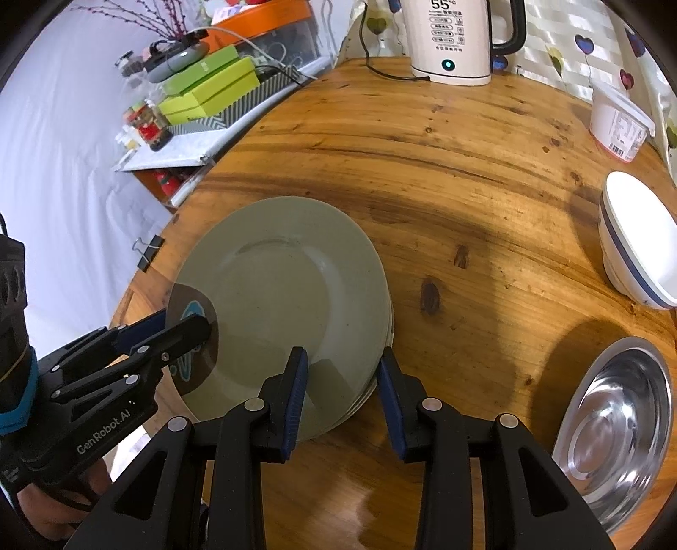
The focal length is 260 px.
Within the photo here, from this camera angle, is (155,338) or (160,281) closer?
(155,338)

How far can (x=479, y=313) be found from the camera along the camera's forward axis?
0.146 m

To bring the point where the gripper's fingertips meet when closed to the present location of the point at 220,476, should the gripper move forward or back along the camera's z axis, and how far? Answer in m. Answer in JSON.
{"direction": "back", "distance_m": 0.083}

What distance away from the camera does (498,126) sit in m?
0.219

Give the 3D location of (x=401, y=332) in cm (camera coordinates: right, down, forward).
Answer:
(3.9, 2.8, 15.5)

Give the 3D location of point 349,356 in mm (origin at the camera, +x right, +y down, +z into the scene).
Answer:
(5, 32, 118)

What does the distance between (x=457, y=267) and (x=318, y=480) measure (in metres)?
0.164

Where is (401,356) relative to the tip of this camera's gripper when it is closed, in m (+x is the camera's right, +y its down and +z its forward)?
(0.037, 0.005, 0.019)

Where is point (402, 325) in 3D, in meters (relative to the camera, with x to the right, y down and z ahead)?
(0.040, 0.023, 0.157)

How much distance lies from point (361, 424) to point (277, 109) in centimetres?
45.3

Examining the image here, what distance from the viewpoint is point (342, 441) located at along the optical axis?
0.440 feet

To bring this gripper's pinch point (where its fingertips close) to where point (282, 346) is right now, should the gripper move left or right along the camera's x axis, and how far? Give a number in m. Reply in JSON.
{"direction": "left", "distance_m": 0.031}

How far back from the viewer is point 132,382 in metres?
0.078

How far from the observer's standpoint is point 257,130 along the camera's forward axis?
0.333m

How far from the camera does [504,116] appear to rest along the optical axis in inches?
8.92

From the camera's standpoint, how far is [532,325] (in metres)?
0.132

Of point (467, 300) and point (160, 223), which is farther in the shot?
point (160, 223)

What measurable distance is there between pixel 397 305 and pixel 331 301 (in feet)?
0.165

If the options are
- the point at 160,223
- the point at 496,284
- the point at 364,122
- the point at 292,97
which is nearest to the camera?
the point at 496,284

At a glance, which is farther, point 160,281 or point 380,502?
point 160,281

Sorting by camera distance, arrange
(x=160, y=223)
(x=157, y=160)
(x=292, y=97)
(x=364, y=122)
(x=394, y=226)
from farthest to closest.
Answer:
(x=160, y=223) > (x=157, y=160) > (x=292, y=97) > (x=364, y=122) > (x=394, y=226)

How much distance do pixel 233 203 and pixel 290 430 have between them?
0.822 feet

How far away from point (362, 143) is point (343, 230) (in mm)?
167

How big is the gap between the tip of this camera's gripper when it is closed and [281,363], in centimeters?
3.2

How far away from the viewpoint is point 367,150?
0.786ft

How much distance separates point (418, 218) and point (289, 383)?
0.505 ft

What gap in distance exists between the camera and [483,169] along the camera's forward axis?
0.195 m
